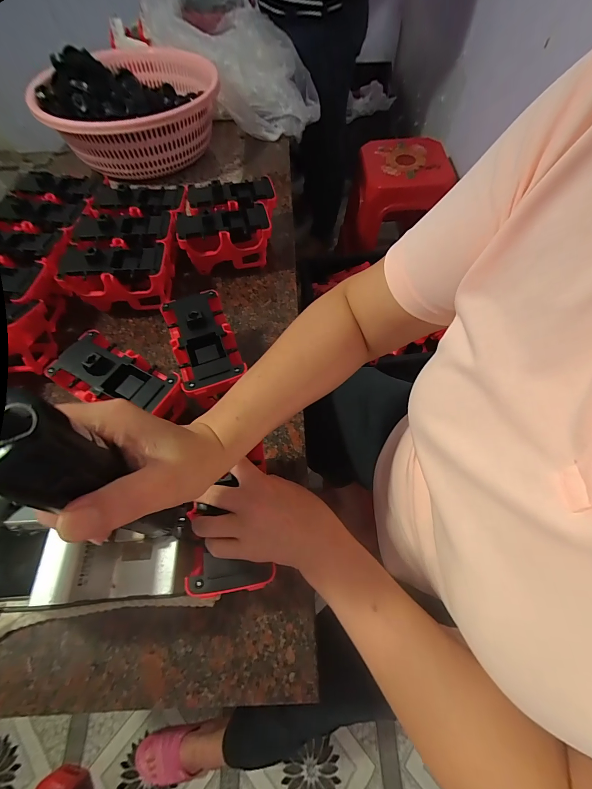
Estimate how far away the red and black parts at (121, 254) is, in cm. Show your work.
Edge pixels: (58, 264), (175, 264)
Real span ≈ 20.0 cm
Apparent span = 175 - 58 = 117 px
Focal length ≈ 320 px
Distance = focal length * real span / apparent span = 320 * 20.0 / 117 = 54.7 cm
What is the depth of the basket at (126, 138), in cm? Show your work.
Edge pixels: (26, 104), (215, 104)
Real span ≈ 42.1 cm
Apparent span = 215 - 26 = 189 px
Distance = focal length * real span / apparent span = 320 * 42.1 / 189 = 71.3 cm
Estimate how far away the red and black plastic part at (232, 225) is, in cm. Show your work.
Edge pixels: (175, 225), (272, 225)
Real span ≈ 17.3 cm
Apparent span = 272 - 175 = 97 px
Distance = focal length * real span / apparent span = 320 * 17.3 / 97 = 57.1 cm
